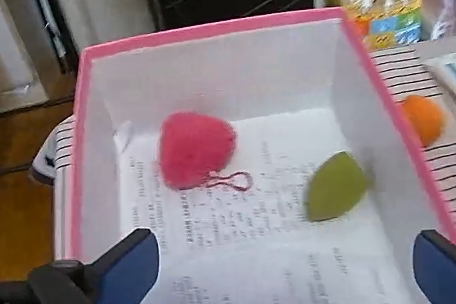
With left and right reversed by mistake, which of the red pom-pom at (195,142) or the orange ball would be picked as 'the one on the left'?
1) the red pom-pom
2) the orange ball
2) the orange ball
A lid slides in horizontally and hides the orange ball only after hiding the red pom-pom. From which side of the image does it enter: right or left?
1) left
2) right
1) left
